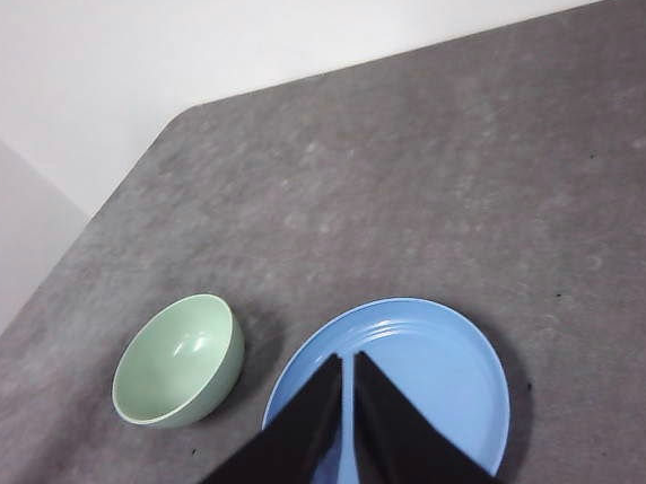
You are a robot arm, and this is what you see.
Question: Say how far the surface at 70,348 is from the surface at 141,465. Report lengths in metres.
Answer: About 0.257 meters.

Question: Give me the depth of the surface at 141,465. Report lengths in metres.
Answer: About 0.489 meters.

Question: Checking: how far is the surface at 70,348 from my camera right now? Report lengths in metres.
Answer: About 0.679 meters.

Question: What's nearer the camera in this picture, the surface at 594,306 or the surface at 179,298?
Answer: The surface at 594,306.

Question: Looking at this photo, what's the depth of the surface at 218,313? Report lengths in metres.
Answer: About 0.533 meters.

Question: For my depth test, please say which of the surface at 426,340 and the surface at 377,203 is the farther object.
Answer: The surface at 377,203.

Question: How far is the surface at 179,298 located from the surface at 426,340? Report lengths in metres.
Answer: About 0.344 meters.

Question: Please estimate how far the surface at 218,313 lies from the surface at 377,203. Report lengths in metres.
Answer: About 0.211 meters.

